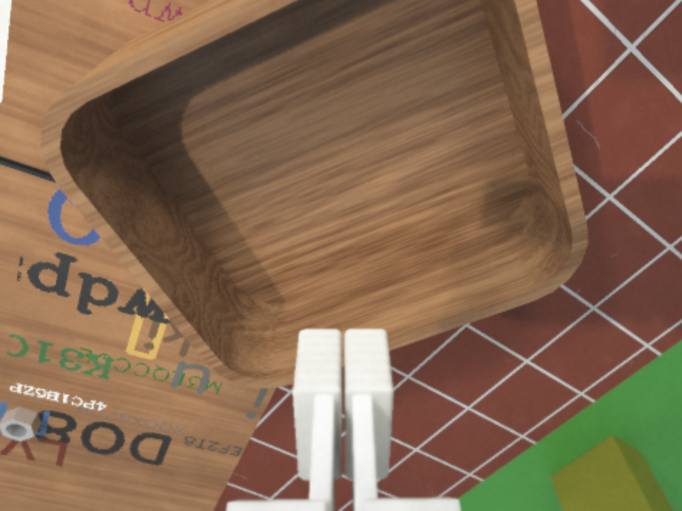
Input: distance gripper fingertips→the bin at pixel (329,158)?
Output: roughly 12.0 cm
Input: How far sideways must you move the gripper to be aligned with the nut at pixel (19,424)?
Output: 17.2 cm left
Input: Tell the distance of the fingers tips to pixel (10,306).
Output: roughly 21.1 cm
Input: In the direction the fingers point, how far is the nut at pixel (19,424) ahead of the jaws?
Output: roughly 11.7 cm
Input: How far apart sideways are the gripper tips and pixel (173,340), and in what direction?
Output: 8.6 cm left
